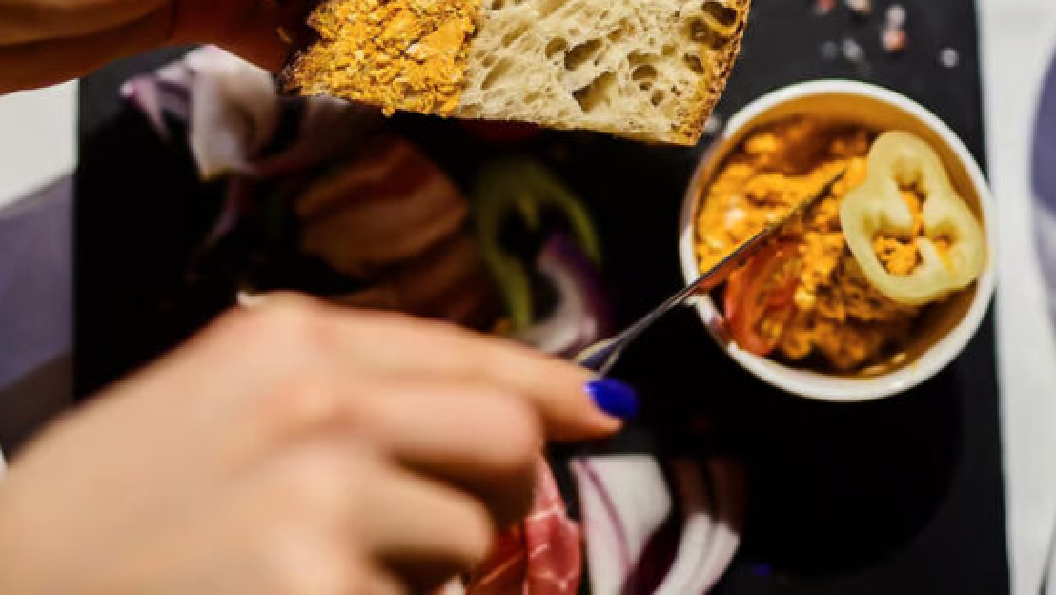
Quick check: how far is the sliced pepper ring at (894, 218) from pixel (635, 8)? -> 8.9 centimetres
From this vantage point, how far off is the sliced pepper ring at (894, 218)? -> 53.0 centimetres
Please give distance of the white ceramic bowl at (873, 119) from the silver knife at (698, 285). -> 6.8 centimetres
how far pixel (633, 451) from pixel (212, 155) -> 15.1 centimetres
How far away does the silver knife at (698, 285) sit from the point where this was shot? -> 53.8 centimetres
